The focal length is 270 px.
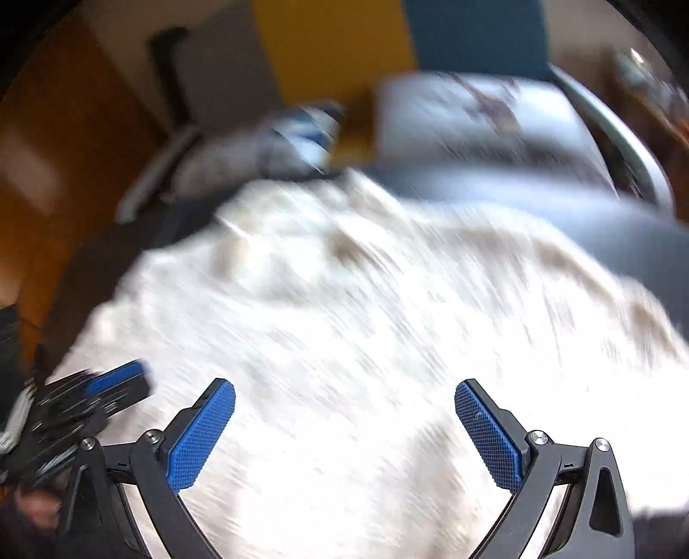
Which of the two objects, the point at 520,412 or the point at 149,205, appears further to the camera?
the point at 149,205

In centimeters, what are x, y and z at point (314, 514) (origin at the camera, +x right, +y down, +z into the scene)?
(-1.5, 11.3, 10.4)

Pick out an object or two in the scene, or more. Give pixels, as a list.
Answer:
- garment (345, 301)

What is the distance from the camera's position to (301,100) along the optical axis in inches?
22.45

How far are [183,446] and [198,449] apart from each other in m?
0.011

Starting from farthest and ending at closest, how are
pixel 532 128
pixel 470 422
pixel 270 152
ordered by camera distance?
pixel 270 152, pixel 532 128, pixel 470 422

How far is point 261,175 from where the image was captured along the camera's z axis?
473 millimetres

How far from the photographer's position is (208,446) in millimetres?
79

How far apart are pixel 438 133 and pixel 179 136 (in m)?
0.868

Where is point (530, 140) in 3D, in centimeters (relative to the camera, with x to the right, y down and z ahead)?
(33.0, -28.0, 31.4)

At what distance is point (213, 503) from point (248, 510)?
0.028m

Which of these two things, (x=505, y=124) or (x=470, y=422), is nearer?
(x=470, y=422)

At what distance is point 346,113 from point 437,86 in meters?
0.272

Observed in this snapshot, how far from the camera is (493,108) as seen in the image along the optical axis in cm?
33.4

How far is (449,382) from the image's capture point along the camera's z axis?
0.399 ft

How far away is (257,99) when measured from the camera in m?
0.583

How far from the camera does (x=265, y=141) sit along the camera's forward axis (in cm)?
49.7

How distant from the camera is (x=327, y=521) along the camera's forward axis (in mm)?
101
